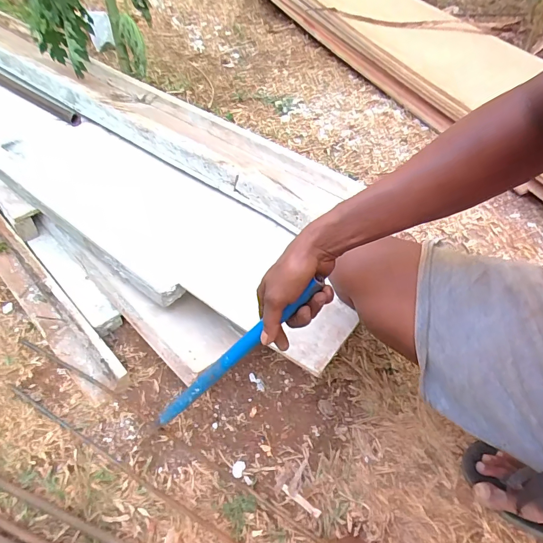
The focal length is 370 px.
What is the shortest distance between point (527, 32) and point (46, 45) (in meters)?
1.712

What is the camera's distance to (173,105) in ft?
4.010

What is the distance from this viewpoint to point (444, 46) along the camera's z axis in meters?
1.380

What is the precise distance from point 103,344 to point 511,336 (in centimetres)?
67.2

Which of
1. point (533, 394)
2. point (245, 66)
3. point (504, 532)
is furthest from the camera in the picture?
point (245, 66)

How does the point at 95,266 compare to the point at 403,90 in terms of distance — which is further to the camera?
the point at 403,90

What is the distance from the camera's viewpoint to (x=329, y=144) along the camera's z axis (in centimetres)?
124.7

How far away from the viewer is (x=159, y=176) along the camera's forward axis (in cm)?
95.6

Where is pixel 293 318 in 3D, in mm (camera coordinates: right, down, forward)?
(28, 59, 468)

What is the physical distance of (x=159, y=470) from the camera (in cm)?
62.6

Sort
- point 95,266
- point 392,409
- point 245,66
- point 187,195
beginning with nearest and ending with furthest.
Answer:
1. point 392,409
2. point 95,266
3. point 187,195
4. point 245,66

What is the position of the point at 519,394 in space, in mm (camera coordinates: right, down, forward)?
(270, 134, 406)

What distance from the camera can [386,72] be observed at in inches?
54.75

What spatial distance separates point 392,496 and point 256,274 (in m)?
0.522

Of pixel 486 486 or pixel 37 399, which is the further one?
pixel 37 399

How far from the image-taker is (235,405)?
70.5cm

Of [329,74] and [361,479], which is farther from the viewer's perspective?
[329,74]

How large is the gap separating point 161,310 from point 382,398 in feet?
1.459

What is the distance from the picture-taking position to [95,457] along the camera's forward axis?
638 mm

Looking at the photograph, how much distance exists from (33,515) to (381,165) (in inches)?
44.70

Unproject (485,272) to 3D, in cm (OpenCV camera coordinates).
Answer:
(26.1, 0.1, 45.6)

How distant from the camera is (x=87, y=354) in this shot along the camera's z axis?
744mm

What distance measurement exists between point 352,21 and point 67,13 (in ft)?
3.359
